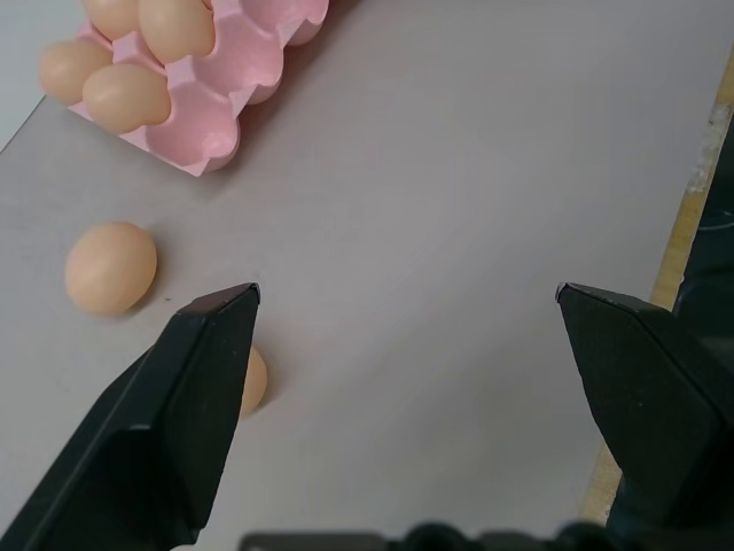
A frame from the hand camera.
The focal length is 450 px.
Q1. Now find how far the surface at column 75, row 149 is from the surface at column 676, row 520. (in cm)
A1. 33 cm

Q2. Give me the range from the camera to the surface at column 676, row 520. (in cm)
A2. 7 cm

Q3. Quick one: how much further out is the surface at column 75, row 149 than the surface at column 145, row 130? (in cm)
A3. 4 cm

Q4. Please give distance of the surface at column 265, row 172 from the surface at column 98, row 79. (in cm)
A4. 9 cm

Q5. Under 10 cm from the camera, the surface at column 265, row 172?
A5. no

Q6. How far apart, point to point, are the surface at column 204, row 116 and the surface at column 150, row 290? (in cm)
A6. 10 cm

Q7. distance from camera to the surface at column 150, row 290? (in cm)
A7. 23 cm

